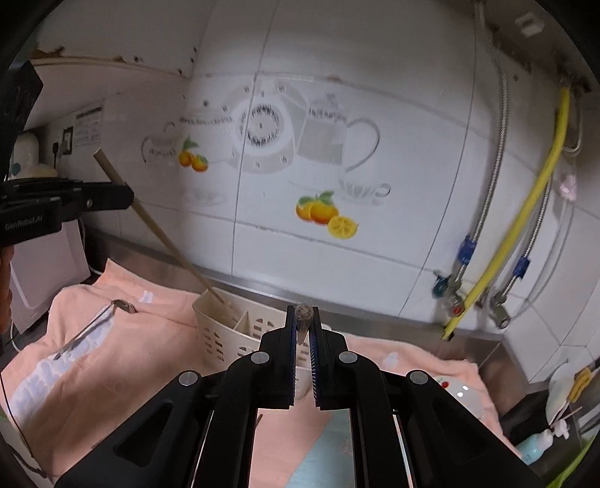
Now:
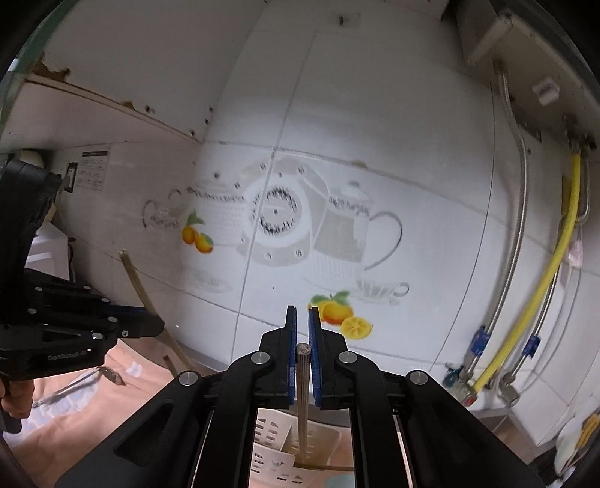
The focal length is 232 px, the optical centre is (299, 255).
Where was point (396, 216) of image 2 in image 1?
[373, 122]
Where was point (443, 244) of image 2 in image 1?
[422, 150]
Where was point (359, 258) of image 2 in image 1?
[340, 161]
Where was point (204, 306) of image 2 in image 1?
[204, 220]
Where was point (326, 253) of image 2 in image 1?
[309, 158]
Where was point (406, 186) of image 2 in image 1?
[381, 97]
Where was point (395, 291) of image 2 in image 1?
[377, 191]
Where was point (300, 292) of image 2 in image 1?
[287, 195]
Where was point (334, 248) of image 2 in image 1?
[316, 153]
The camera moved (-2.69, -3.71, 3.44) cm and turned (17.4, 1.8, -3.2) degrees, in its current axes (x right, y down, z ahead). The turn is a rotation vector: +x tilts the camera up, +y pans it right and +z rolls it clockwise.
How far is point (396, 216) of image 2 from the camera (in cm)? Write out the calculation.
Same point in image 1: (373, 122)
Lens distortion: too large to triangulate
Estimated depth ≈ 28.6 cm
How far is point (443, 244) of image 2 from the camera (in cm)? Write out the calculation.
Same point in image 1: (422, 150)
Lens distortion: too large to triangulate
Estimated depth ≈ 27.9 cm
